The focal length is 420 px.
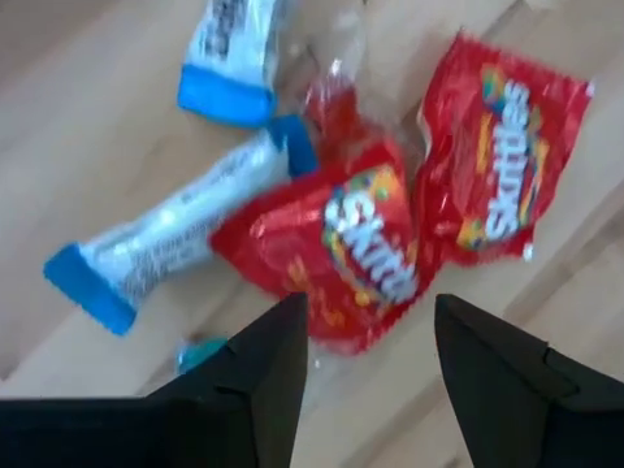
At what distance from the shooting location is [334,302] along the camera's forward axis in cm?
14.2

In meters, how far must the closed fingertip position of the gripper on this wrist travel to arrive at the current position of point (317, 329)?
0.048

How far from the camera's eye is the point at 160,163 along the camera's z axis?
144 millimetres

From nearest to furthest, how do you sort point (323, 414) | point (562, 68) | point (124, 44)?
point (124, 44) < point (562, 68) < point (323, 414)

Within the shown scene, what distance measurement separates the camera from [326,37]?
0.139 metres

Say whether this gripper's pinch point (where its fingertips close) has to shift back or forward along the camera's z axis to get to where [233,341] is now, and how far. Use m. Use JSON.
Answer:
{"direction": "back", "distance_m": 0.031}

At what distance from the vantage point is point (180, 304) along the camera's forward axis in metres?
0.159

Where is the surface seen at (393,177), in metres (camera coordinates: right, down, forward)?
(0.025, -0.017, 0.129)

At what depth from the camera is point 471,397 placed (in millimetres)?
82

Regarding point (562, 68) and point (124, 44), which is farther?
point (562, 68)

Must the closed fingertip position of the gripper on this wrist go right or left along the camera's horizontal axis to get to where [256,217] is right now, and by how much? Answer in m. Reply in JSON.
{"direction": "left", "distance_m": 0.033}

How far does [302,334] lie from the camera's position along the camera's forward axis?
9.0 cm

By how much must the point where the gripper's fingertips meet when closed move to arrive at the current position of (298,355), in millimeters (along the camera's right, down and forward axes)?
(-19, 5, -22)

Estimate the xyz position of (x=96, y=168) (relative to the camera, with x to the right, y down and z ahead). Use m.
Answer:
(-0.070, -0.021, 0.142)

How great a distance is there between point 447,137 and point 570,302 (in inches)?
4.26

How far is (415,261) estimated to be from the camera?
13.4cm

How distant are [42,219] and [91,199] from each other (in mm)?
17

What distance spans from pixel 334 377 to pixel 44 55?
0.503ft

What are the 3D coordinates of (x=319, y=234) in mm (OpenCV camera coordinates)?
(2, 0, 130)

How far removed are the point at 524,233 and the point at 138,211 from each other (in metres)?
0.141

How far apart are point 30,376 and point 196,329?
0.061 meters

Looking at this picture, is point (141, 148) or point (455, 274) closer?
point (141, 148)

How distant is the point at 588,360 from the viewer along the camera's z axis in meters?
0.199

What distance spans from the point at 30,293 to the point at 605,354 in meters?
0.251

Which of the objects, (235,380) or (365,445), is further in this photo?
(365,445)

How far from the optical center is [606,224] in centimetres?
17.8

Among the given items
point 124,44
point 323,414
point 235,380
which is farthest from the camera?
point 323,414
